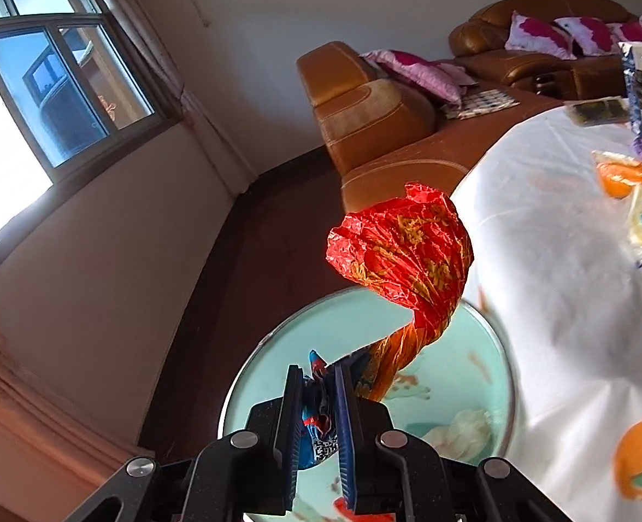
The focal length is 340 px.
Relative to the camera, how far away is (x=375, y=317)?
0.305 m

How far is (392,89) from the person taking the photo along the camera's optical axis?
1117 millimetres

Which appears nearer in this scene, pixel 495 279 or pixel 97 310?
pixel 495 279

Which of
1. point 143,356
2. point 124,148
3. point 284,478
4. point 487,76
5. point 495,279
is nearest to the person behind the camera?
point 284,478

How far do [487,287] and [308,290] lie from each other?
122.1 centimetres

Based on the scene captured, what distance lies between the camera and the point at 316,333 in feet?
1.019

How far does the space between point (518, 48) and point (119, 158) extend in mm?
2420

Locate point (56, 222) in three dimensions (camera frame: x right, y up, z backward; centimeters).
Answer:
(-95.1, 16.5, -93.9)

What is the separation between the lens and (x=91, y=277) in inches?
40.76

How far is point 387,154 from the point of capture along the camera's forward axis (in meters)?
1.116

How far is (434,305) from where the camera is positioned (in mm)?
127

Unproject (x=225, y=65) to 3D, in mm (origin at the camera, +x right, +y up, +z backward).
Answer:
(-714, 1506, -2195)

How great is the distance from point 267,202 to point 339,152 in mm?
1451

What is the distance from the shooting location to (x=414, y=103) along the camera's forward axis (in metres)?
1.139

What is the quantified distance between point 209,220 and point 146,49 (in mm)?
1343

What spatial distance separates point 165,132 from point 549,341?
222.8 cm

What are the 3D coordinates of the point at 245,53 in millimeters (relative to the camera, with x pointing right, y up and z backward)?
(-559, 1584, -2158)

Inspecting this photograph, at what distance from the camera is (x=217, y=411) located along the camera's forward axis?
1.084 metres

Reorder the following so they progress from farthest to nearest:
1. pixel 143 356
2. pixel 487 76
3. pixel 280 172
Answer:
pixel 280 172, pixel 487 76, pixel 143 356

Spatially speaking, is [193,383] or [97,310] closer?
[97,310]

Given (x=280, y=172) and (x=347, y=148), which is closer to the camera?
(x=347, y=148)

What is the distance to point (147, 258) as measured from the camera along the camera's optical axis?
1385mm

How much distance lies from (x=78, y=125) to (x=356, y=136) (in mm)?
1365
